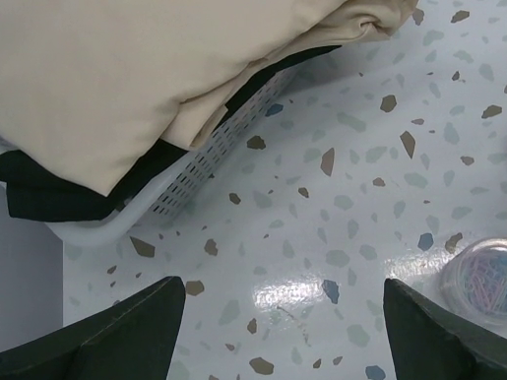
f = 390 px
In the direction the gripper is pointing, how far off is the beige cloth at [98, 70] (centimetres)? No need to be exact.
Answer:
Ignoring sideways offset, the beige cloth at [98, 70] is ahead of the fingertips along the tool axis by 14 centimetres.
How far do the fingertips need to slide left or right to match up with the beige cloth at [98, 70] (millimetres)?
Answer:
The horizontal offset in the image from the tool tip to the beige cloth at [98, 70] is 115 millimetres to the left.
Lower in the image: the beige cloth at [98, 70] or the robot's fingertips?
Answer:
The robot's fingertips are lower in the image.
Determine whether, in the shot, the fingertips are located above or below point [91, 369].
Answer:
The fingertips appear above point [91, 369] in the shot.
